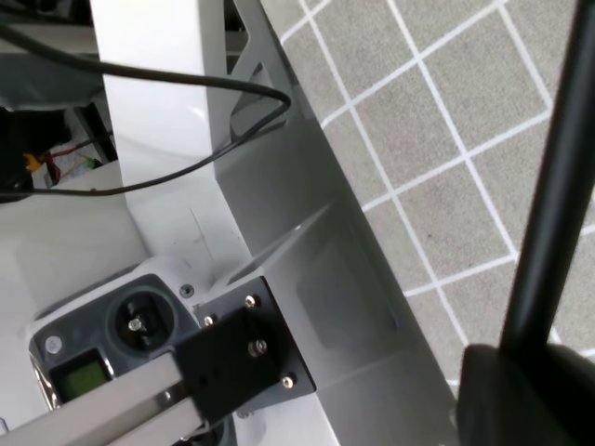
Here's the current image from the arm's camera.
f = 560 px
Could you estimate how far the spot at 331,47 is from the camera? -> 29.2 cm
camera to the spot at 230,260 distance pls -> 37.5 cm
If I drew a straight line from the spot at 331,47 to the spot at 468,275, how long would it be? -> 13.4 cm
Using depth, how far is the spot at 230,260 from the spot at 468,183? -> 17.1 cm
More than 40 cm between the camera and the spot at 460,72? -> nope
